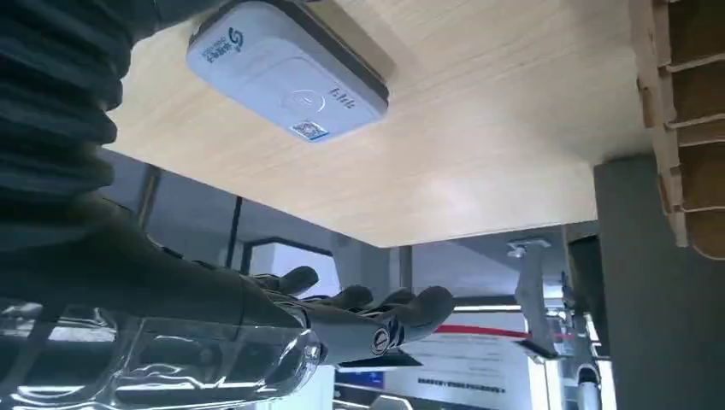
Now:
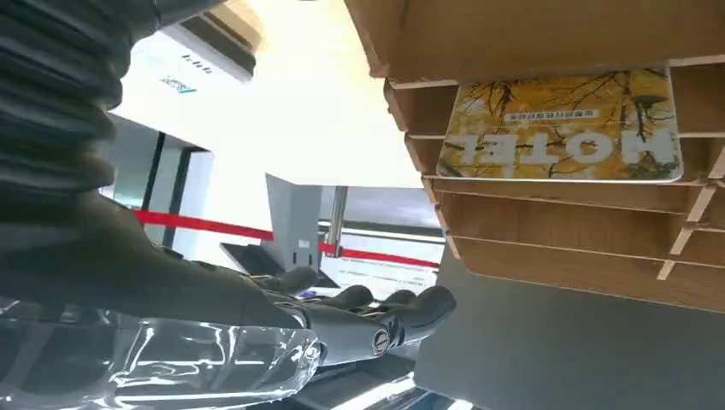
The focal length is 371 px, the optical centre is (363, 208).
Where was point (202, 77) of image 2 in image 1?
[341, 114]
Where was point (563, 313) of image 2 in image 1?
out of view
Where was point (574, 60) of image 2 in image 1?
out of view
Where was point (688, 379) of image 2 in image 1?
out of view
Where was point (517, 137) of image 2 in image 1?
out of view
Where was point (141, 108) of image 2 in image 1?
[251, 178]
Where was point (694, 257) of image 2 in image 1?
out of view
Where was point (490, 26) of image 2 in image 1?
out of view
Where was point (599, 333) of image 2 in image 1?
out of view
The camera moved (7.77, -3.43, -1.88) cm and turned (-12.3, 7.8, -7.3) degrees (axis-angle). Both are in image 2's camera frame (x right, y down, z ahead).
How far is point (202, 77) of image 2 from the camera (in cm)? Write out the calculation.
In image 1: (341, 114)
Lens distortion: small
Without the rotation = (341, 114) rotated by (12.3, -7.8, 7.3) degrees = (304, 15)
Disparity in x = 304 - 202 = 102 px
Pixels from centre = 304 - 363 = -59 px
Depth = (focal length · move right - pixels from centre · move ahead) / disparity = (371 · 7.77 - (-59) · (-1.88)) / 102 = (2882.67 - 110.92) / 102 = 2771.75 / 102 = 27.2 cm
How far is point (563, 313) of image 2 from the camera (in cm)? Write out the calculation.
In image 1: out of view, so can't triangulate
Depth by eye ≈ 29.2 cm
